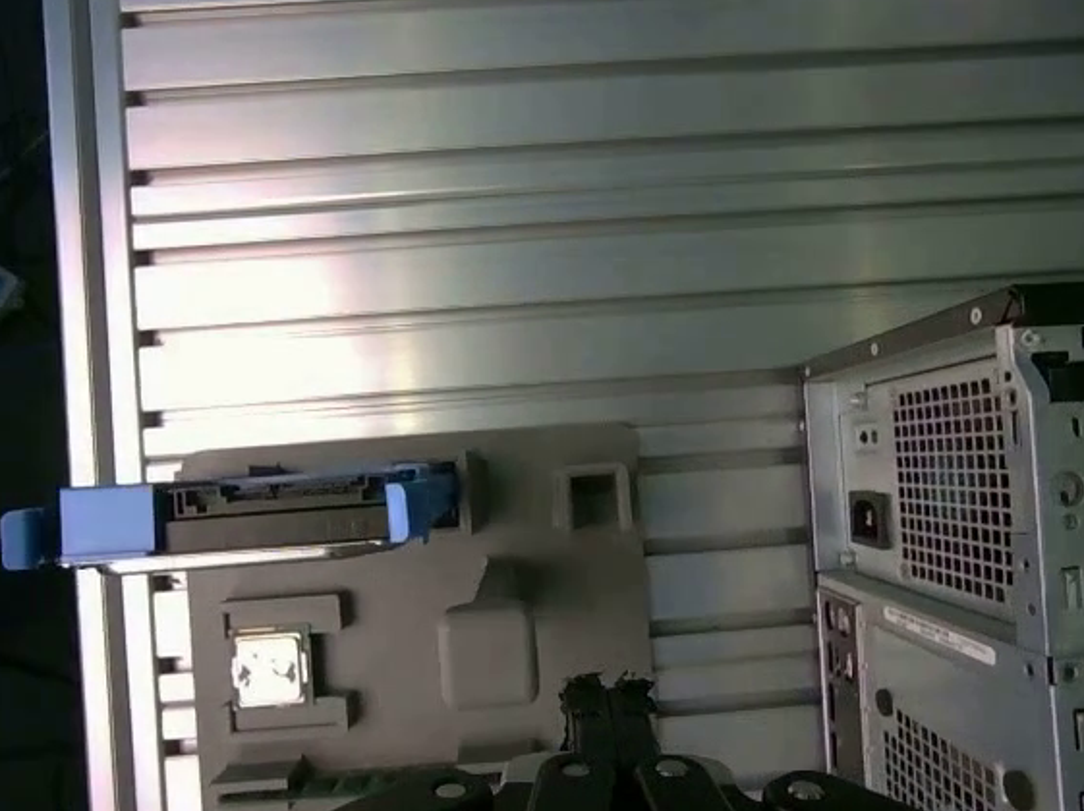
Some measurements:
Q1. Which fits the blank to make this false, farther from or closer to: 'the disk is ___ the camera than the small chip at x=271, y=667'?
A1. farther from

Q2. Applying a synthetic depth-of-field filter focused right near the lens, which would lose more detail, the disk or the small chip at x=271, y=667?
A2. the small chip

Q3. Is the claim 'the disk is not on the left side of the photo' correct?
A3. no

